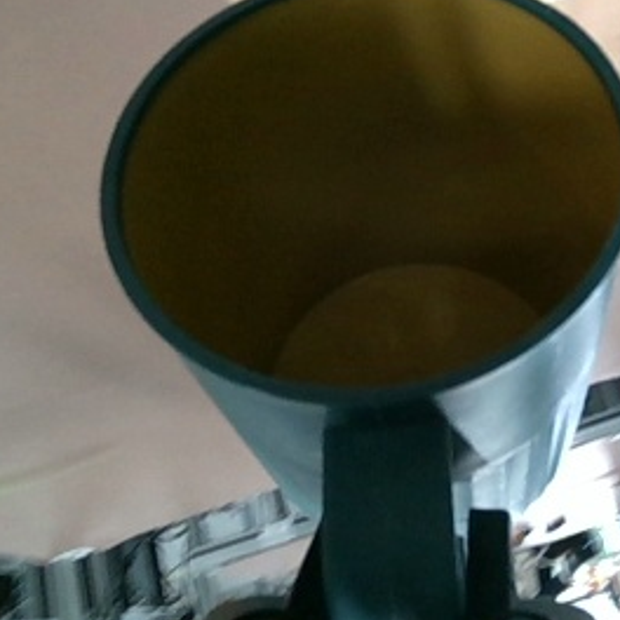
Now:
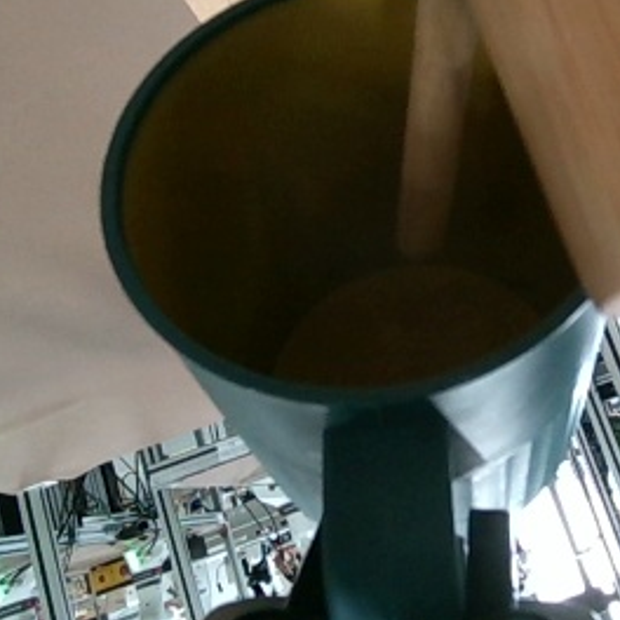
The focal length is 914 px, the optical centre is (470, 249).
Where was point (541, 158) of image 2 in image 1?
moved
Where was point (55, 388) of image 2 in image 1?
[81, 429]
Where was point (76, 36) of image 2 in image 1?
out of view
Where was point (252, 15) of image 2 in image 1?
moved
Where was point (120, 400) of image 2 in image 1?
[152, 453]
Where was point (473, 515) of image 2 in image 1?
on the gripper
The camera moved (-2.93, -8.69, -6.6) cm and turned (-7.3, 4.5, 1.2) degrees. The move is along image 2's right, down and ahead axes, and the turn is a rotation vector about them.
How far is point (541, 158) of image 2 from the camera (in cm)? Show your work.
Match in image 1: it moved, so can't triangulate
Depth ≈ 9.3 cm
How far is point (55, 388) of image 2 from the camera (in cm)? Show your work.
Match in image 1: (81, 429)
Lens distortion: small
With the camera's turn undone = (81, 429) rotated by (7.3, -4.5, -1.2) degrees = (4, 324)
Disparity in y = 324 - 388 = -64 px
Pixels from centre = 324 - 249 = 75 px
Depth = (focal length * move down - pixels from centre * move ahead) / disparity = (914 * (-8.69) - 75 * (-6.6)) / (-64) = (-7942.66 - (-495)) / (-64) = -7447.66 / (-64) = 116.4 cm
